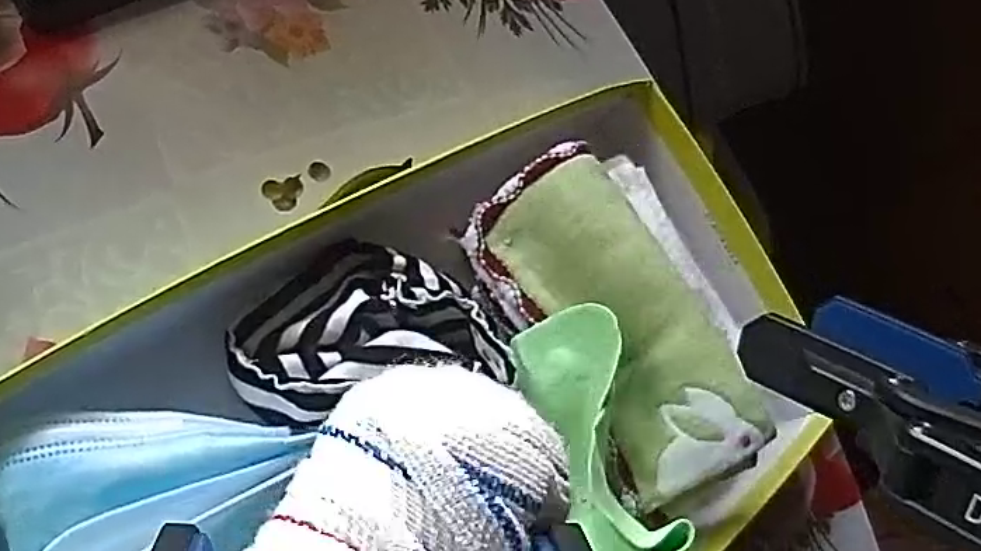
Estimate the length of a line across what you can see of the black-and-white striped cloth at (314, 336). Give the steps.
True span ~ 7.2 cm
Edges: (227, 357), (473, 300)
Span in pixels = sqrt((473 - 227)**2 + (357 - 300)**2) = 253 px
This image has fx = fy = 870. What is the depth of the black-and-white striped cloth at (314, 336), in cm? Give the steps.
Distance from the camera = focal length * true span / span in pixels = 870 * 7.2 / 253 = 24.8 cm
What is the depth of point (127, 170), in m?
0.261
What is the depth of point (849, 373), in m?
0.189
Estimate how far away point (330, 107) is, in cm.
29.6
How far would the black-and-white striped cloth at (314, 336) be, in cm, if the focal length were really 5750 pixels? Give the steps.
Distance from the camera = focal length * true span / span in pixels = 5750 * 7.2 / 253 = 163.6 cm
